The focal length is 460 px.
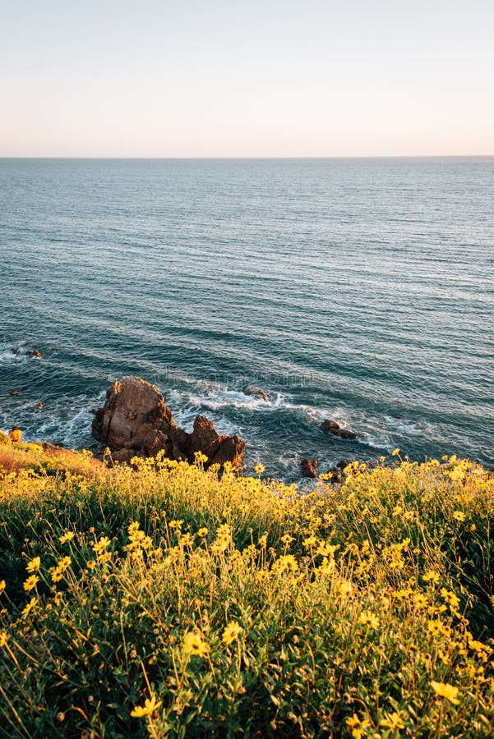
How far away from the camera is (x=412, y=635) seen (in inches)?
186

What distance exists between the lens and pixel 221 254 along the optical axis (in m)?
69.5

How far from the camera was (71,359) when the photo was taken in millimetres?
39969

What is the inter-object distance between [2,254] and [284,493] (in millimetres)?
73104

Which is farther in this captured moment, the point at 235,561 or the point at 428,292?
the point at 428,292

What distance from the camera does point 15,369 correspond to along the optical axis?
38.4 metres

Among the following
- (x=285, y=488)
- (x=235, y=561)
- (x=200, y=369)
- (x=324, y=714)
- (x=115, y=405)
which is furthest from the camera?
(x=200, y=369)

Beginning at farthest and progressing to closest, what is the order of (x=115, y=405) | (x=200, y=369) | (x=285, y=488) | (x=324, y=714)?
(x=200, y=369) > (x=115, y=405) > (x=285, y=488) > (x=324, y=714)

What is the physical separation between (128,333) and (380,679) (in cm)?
4234

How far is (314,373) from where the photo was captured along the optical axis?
3781cm

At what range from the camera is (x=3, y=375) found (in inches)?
1483

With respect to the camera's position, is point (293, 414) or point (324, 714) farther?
point (293, 414)

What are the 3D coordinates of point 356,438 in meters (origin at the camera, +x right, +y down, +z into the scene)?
(7.34, 4.61, 30.66)

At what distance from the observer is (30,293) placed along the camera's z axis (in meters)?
53.5

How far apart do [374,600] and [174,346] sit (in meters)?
37.8

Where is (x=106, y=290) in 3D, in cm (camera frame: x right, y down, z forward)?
(-1672, -943, 5428)

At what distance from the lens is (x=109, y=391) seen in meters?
31.5

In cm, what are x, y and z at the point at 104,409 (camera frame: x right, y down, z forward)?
(-978, 274, 3139)

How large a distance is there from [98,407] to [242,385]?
11.2 m

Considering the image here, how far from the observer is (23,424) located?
104ft

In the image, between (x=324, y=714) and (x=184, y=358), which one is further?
(x=184, y=358)

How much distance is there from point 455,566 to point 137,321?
42.8 meters

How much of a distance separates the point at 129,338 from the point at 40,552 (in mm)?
36834
